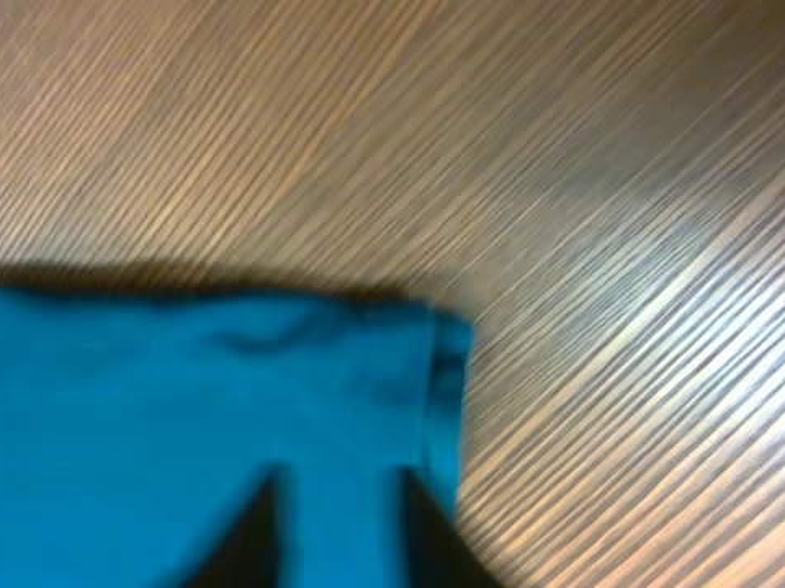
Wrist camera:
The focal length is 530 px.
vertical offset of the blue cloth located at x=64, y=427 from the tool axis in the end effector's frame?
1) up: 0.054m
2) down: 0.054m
2
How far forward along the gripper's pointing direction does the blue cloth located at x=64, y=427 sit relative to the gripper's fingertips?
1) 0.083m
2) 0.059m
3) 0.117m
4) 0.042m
1
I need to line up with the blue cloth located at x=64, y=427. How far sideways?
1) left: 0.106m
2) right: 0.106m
1
